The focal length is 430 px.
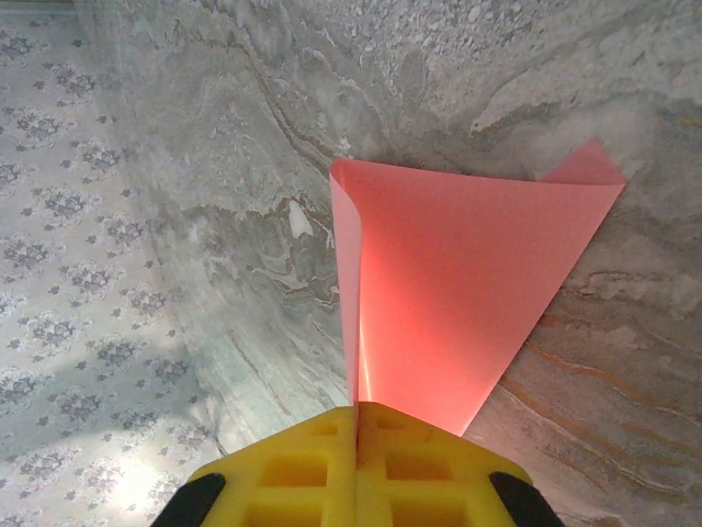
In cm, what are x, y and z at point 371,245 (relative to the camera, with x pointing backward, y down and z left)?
(-13.2, -0.6, -0.6)

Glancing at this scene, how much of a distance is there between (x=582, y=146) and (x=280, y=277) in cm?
17.9

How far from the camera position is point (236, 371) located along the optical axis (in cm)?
41.2

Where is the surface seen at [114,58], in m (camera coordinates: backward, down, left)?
(-0.470, -0.227, 0.263)

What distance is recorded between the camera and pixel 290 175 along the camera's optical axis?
191 mm

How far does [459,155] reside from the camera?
0.353ft

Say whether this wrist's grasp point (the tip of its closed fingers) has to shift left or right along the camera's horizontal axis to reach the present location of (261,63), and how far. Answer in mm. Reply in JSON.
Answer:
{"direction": "left", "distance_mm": 40}

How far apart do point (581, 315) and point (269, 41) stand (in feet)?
0.50

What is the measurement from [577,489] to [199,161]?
0.29m

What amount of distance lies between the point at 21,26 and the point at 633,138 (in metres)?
0.80

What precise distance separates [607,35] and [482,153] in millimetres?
34

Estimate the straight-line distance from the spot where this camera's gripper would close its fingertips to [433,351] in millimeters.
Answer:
43

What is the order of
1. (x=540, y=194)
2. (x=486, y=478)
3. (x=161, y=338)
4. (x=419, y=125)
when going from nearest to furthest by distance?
(x=486, y=478) < (x=540, y=194) < (x=419, y=125) < (x=161, y=338)

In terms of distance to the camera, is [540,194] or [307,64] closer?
[540,194]

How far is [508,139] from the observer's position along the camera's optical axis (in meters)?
0.09

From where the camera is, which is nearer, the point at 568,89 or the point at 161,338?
the point at 568,89

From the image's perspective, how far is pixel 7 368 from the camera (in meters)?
0.58

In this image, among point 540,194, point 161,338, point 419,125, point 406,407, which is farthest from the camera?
point 161,338

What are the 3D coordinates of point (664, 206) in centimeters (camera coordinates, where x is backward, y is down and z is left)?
(-7.3, -1.0, -5.4)

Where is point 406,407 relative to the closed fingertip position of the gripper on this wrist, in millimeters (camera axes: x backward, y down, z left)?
(-53, 14, -17)

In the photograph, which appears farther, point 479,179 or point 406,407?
point 406,407

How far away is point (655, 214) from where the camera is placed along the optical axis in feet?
0.24

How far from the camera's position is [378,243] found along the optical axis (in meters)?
0.13

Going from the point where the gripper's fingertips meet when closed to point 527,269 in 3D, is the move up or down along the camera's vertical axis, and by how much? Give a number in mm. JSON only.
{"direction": "up", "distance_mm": 34}

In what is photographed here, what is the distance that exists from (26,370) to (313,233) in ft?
2.02

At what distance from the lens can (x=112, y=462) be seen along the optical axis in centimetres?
63.9

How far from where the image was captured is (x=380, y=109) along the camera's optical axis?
12.7cm
